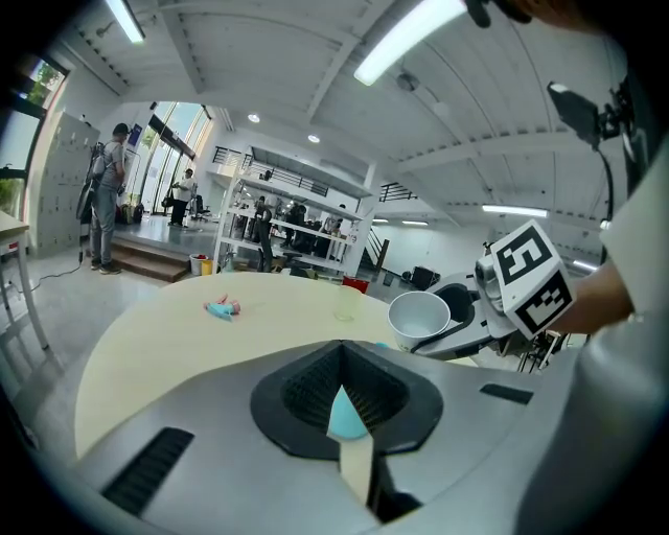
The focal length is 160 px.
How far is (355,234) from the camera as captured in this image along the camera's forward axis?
8.173ft

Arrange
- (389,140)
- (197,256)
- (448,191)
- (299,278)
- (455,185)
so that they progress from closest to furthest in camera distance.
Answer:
(299,278)
(197,256)
(389,140)
(455,185)
(448,191)

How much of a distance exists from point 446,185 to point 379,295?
9.633 feet

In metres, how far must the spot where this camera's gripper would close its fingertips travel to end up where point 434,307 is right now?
0.147

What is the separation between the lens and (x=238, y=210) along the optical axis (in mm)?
1655

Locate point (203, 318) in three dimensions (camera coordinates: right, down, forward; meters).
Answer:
(-0.307, 0.120, 0.285)

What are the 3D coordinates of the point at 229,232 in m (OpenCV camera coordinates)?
(-1.694, -0.517, 2.148)

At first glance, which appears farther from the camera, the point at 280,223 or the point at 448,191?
the point at 448,191

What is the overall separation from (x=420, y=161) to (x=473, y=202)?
1883 millimetres

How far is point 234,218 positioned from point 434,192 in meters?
4.353

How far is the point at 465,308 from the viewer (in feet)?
0.617

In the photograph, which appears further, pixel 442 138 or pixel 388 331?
pixel 442 138

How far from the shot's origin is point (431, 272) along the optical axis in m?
4.604

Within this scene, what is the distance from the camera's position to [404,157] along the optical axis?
251.8 cm

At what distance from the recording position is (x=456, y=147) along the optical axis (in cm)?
165.5

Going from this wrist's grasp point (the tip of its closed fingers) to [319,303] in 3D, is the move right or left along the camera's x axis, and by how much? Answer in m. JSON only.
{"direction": "left", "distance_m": 0.080}

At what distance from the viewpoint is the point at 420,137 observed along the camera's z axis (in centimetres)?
184.6

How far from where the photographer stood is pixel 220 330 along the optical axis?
0.276 m

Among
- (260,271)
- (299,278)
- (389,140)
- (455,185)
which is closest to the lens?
(299,278)

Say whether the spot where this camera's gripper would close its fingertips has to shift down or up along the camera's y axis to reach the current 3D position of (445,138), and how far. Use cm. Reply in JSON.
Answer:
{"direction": "up", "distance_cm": 188.7}

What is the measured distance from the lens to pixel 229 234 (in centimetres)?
213.7

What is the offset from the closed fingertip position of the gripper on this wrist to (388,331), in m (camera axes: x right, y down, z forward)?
(0.164, 0.175, 0.397)

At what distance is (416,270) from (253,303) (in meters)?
5.482

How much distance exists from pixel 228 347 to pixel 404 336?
30.7 cm

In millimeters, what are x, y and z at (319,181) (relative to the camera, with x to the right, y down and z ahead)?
(-310, -1387, 2398)

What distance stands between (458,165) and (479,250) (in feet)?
9.160

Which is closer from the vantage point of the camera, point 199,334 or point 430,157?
point 199,334
